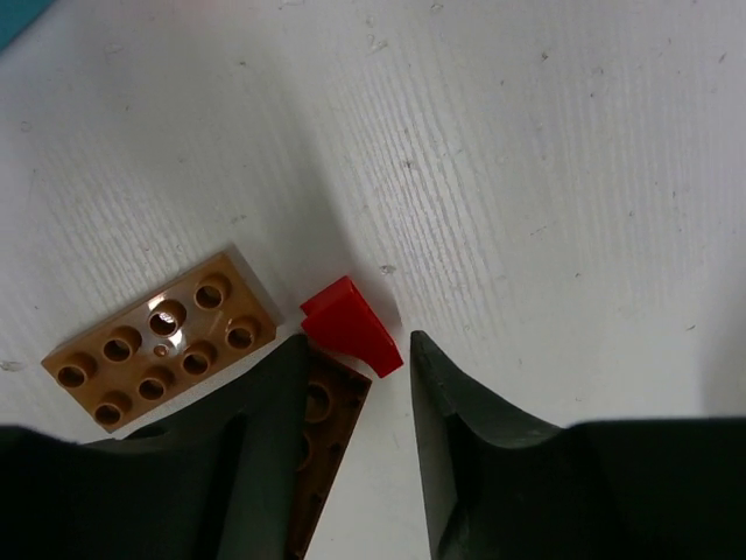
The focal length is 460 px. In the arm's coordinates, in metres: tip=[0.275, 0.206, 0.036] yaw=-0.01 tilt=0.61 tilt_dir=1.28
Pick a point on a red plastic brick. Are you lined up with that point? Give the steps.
Red plastic brick: at (343, 323)
Spot straight below the gripper: (359, 342)
Gap right in the image ~ -0.005 m
Gap up in the image ~ 0.008 m
Image right, in the arm's axes = (cos(yaw), sin(yaw)) = (cos(-0.01), sin(-0.01)) = (1.000, -0.010)
Image up, in the arm's axes = (-sin(yaw), cos(yaw)) = (0.010, 1.000)
Move = gap right * image right + gap up * image up = -0.005 * (1.000, -0.010) + 0.008 * (0.010, 1.000) = (-0.005, 0.008) m
Target = tip + move = (0.275, 0.206) + (-0.005, 0.008) = (0.270, 0.214) m
Distance to move = sqrt((-0.005)**2 + 0.008**2) = 0.009 m
Lined up (within 0.02 m)? 0.009 < 0.02, so yes
